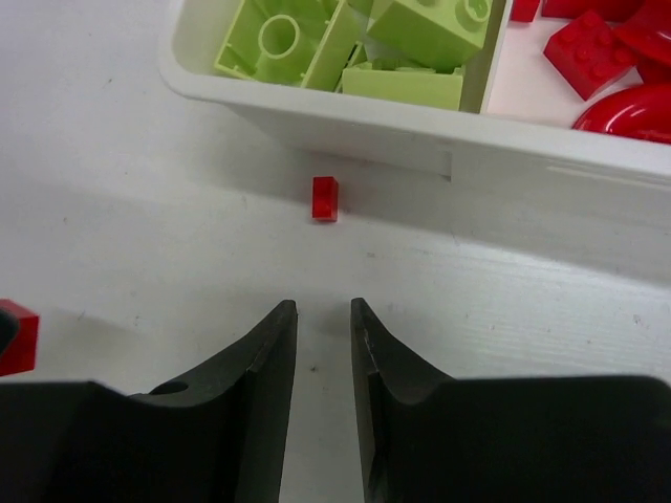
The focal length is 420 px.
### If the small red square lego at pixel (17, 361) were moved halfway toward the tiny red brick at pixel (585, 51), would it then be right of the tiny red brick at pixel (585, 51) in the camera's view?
no

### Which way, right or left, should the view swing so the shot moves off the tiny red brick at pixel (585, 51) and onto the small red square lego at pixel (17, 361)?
left

